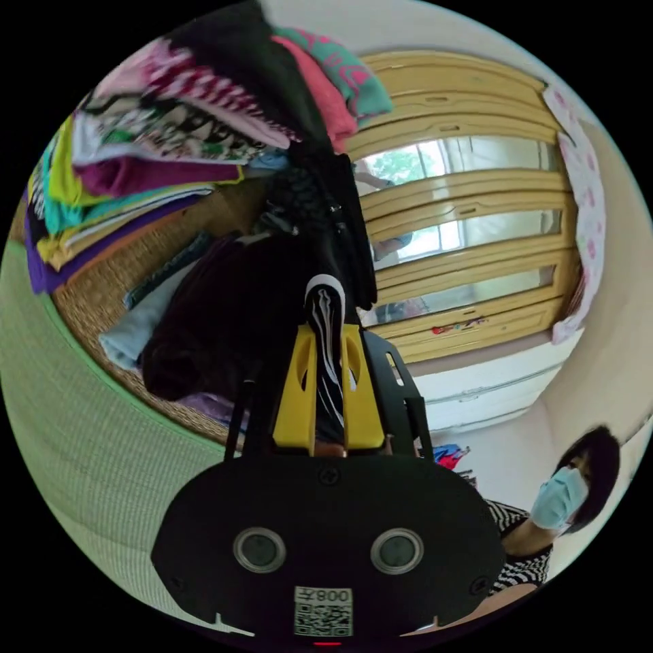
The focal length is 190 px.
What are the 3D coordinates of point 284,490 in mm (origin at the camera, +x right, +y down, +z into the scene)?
(-12, 45, 42)

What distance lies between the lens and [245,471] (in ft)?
0.15

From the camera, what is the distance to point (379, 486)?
43 mm

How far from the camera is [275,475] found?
46mm

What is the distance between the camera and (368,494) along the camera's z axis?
1.62 inches

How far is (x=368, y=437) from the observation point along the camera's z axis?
0.206ft

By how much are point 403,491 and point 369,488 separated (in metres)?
0.01

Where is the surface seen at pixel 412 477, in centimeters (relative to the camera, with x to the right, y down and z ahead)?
(2.5, 4.3, 4.4)

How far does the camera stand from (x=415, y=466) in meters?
0.05

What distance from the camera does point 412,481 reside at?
43 millimetres

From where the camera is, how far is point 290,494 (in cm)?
4.1

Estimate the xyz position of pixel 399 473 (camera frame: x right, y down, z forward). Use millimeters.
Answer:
(21, 42, 46)

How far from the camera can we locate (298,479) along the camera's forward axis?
0.04 metres
